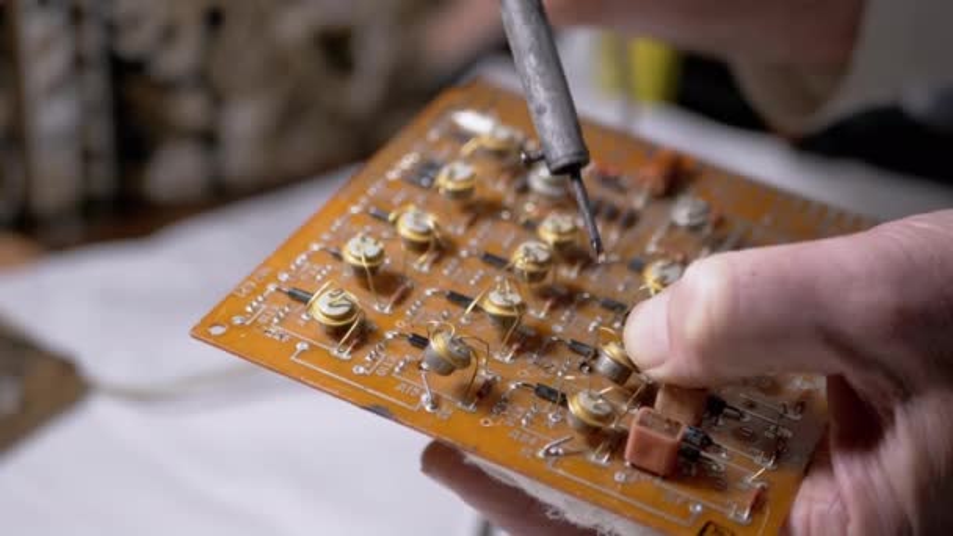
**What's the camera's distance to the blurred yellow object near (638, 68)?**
0.559 m

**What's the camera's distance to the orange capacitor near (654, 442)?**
0.297 m

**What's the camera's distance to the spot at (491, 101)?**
0.392 m

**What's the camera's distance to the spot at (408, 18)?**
0.577 m

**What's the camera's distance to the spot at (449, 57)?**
0.586 m

